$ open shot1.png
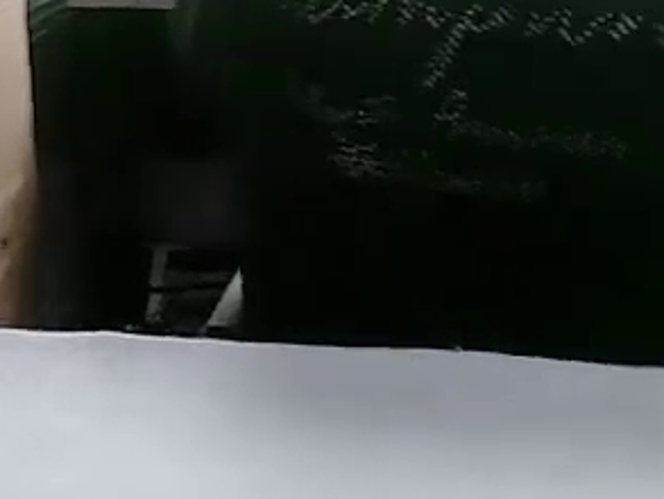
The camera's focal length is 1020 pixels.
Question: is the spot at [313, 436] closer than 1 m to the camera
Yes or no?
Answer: Yes

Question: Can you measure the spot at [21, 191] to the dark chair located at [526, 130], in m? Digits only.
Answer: 1.010

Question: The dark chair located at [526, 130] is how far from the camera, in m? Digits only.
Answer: 0.572

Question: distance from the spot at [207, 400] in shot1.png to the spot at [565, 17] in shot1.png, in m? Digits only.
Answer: 0.261

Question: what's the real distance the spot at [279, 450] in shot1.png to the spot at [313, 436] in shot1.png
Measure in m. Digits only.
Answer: 0.017

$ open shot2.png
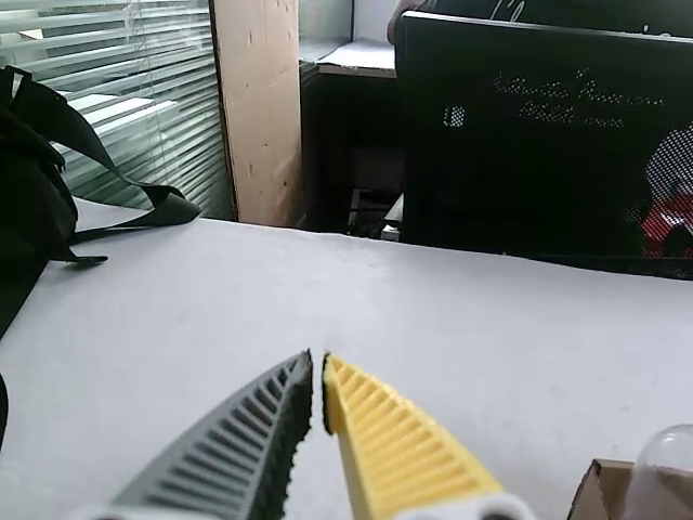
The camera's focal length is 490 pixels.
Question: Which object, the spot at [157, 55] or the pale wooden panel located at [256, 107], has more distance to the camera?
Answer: pale wooden panel located at [256, 107]

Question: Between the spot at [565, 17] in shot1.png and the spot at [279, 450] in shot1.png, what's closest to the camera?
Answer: spot at [279, 450] in shot1.png

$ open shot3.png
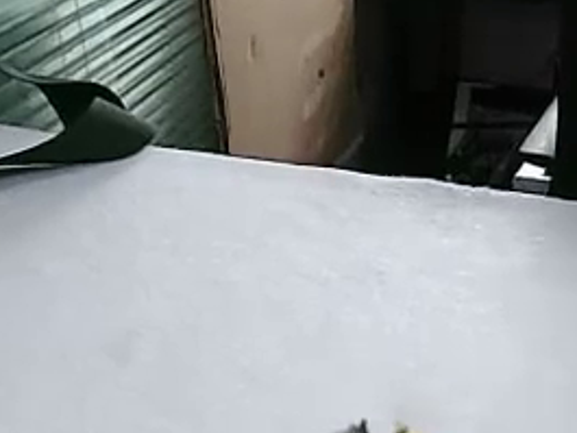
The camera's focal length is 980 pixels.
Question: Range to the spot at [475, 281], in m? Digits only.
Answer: 0.432

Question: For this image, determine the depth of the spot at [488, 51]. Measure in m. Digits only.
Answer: 1.918

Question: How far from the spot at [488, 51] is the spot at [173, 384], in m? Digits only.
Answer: 1.643

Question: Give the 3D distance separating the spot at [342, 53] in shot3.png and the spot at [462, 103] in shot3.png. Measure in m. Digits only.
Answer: 0.616

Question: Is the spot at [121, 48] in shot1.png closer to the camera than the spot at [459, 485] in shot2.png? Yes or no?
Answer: No

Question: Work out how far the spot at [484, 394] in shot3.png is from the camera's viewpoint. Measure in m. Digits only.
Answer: 0.366

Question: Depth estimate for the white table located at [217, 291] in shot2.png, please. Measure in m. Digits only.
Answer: 0.417

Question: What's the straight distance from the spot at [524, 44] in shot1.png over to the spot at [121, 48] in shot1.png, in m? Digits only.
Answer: 1.311

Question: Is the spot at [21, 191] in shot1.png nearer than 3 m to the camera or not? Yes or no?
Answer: Yes

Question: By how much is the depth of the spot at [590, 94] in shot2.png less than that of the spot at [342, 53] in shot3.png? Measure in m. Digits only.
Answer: 1.021

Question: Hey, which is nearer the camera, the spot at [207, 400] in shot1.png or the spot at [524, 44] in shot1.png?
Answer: spot at [207, 400] in shot1.png

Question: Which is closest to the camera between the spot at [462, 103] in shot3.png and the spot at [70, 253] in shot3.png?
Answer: spot at [70, 253] in shot3.png

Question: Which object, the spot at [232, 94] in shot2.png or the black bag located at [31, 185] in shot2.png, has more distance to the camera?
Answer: spot at [232, 94] in shot2.png

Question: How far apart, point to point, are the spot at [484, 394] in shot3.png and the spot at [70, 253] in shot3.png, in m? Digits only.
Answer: 0.207

